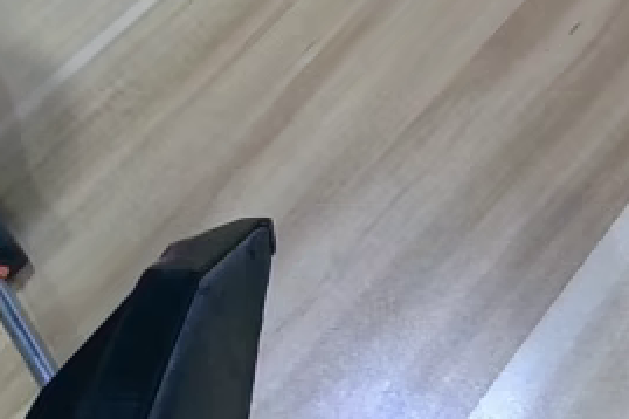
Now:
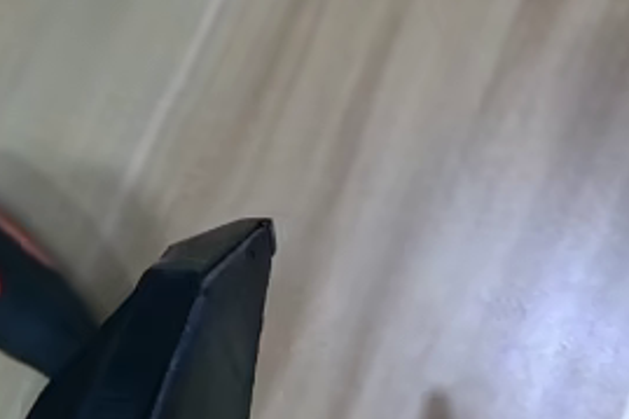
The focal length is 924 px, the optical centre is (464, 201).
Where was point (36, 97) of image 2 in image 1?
out of view
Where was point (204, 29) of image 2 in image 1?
out of view
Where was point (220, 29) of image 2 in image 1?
out of view
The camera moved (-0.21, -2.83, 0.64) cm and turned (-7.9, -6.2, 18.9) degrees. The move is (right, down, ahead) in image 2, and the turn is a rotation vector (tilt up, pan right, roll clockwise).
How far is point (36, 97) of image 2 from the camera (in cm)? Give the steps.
In image 1: out of view, so can't triangulate
Depth ~ 24.7 cm
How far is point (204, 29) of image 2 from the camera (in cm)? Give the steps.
In image 1: out of view, so can't triangulate
Depth ~ 24.3 cm
